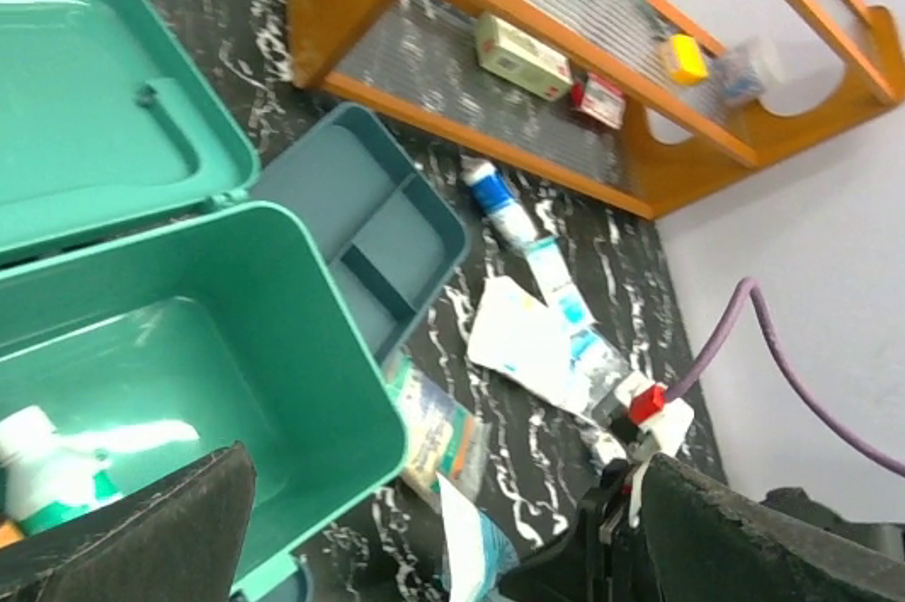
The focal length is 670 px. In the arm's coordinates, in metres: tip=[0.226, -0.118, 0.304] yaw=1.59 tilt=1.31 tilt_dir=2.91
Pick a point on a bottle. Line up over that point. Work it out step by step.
Bottle: pixel (56, 482)
Going straight down, the gripper lands at: (83, 543)
Gap right in the picture ≈ -0.028 m
Gap up in the picture ≈ 0.025 m
Picture right, in the arm's axes = (cos(yaw), sin(yaw)) = (cos(1.59), sin(1.59)) = (-0.019, 1.000)
Picture up, in the arm's axes = (-sin(yaw), cos(yaw)) = (-1.000, -0.019)
Move = gap right × picture right + gap up × picture up = -0.028 × (-0.019, 1.000) + 0.025 × (-1.000, -0.019) = (-0.024, -0.028) m
New position = tip + move = (0.226, -0.118) + (-0.024, -0.028) = (0.202, -0.146) m
Length of the move = √((-0.024)² + (-0.028)²) = 0.037 m
Lined up already (within 0.02 m)? 0.037 ≥ 0.02, so no
